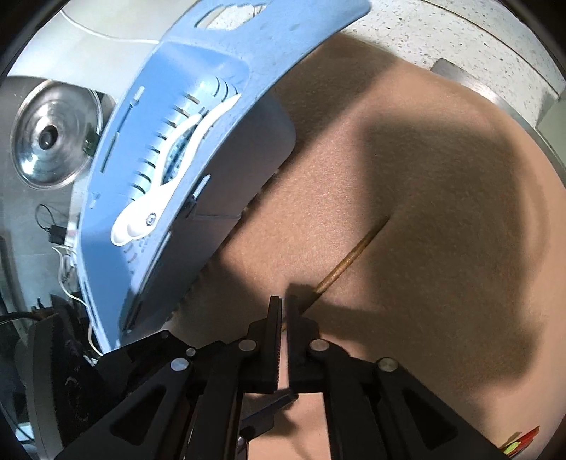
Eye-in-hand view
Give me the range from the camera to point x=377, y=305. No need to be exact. That's 10 cm.
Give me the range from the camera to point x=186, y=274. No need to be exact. That's 14 cm.
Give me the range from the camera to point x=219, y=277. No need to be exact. That's 16 cm.
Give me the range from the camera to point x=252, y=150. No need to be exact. That's 10 cm.
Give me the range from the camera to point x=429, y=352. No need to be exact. That's 8 cm.
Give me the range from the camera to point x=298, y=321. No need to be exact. That's 9 cm.
